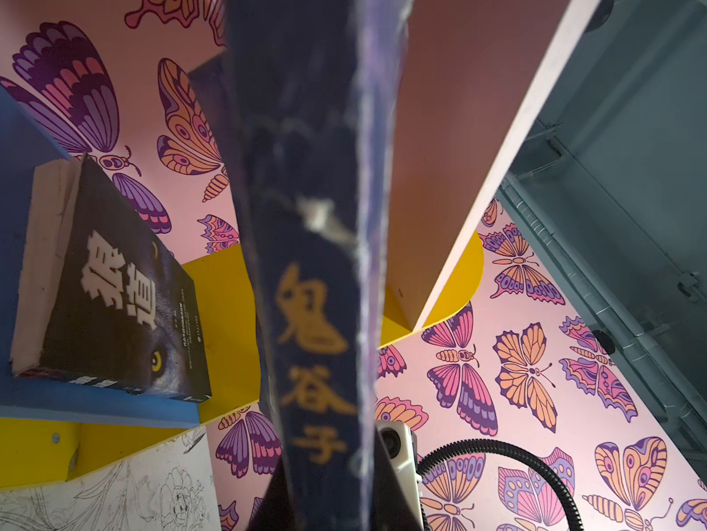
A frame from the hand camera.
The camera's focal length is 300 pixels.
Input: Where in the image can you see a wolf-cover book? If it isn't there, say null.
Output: 110,317
